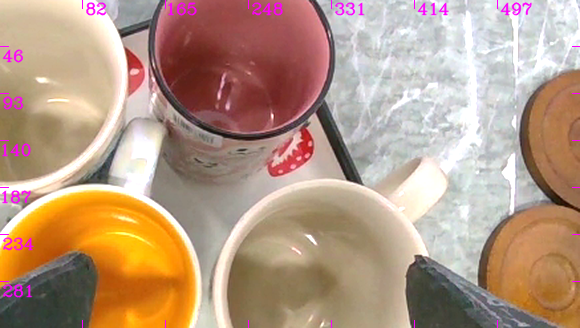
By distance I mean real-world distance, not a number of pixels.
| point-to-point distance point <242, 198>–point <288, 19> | 12.3 centimeters |
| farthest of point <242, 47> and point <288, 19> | point <242, 47> |
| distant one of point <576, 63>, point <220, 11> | point <576, 63> |
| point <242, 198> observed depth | 37.0 centimeters |
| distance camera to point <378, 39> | 42.2 centimeters |
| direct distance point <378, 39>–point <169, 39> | 18.3 centimeters |
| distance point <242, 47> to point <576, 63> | 27.5 centimeters |
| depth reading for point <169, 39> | 29.0 centimeters |
